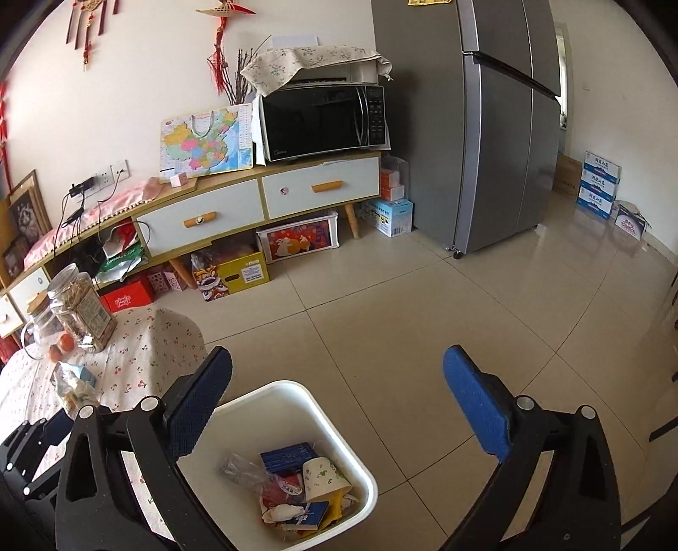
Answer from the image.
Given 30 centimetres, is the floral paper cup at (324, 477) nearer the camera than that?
No
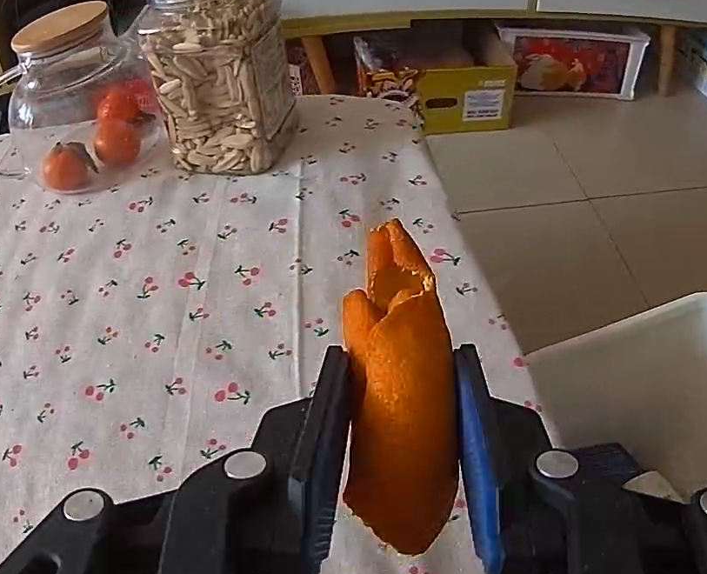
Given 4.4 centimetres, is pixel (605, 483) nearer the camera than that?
No
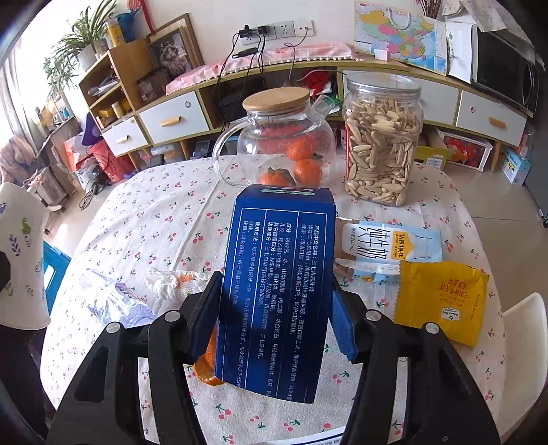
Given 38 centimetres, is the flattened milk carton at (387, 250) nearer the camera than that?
Yes
